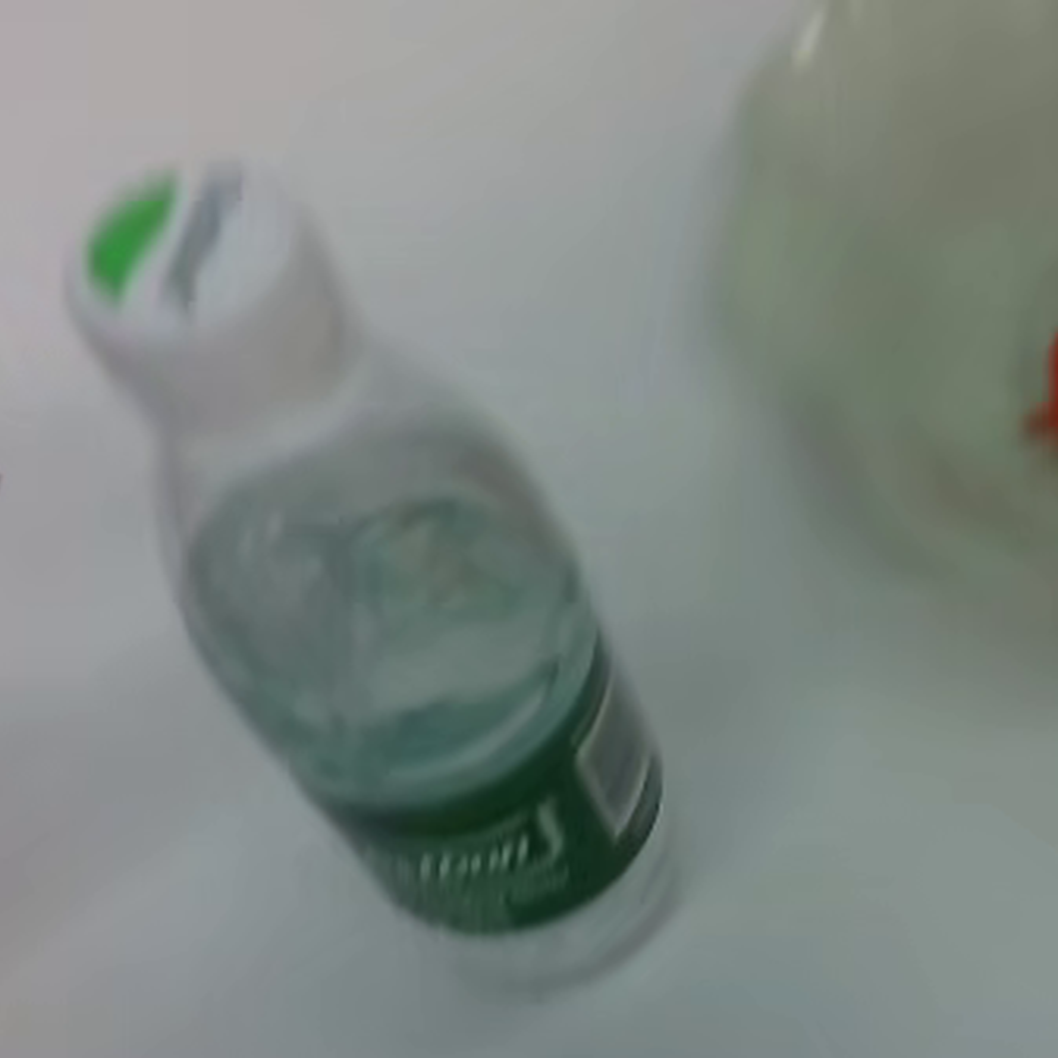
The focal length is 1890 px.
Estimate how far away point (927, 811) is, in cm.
38.1
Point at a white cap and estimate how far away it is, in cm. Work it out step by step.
Pixel: (208, 299)
Edge pixels: (158, 181), (254, 420)
Size in pixels = √((254 - 158)² + (420 - 181)²) = 258 px
True size ≈ 3.3 cm
Distance from the camera = focal length × true size / size in pixels = 1890 × 3.3 / 258 = 24.2 cm
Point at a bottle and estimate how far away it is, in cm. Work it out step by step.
Pixel: (384, 598)
Edge pixels: (207, 667), (534, 487)
Size in pixels = √((534 - 207)² + (667 - 487)²) = 373 px
True size ≈ 5.6 cm
Distance from the camera = focal length × true size / size in pixels = 1890 × 5.6 / 373 = 28.4 cm
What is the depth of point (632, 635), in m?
0.412
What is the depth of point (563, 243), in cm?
47.7
